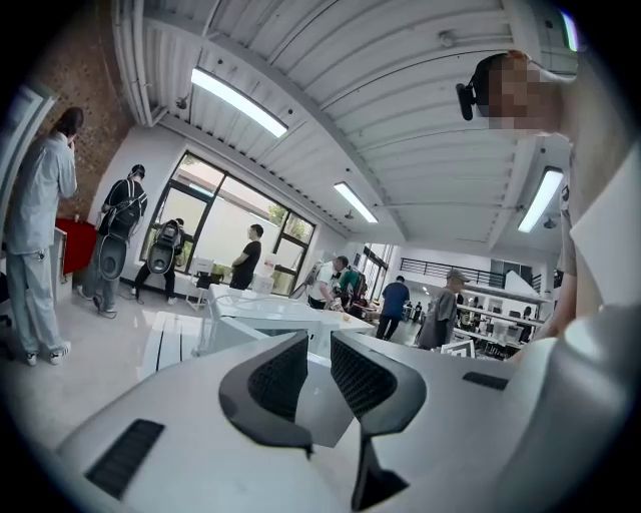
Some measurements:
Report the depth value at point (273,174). 2951 mm
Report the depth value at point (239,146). 2212 mm
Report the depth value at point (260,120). 1227 mm
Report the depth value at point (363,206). 2457 mm
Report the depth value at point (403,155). 1574 mm
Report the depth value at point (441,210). 2248 mm
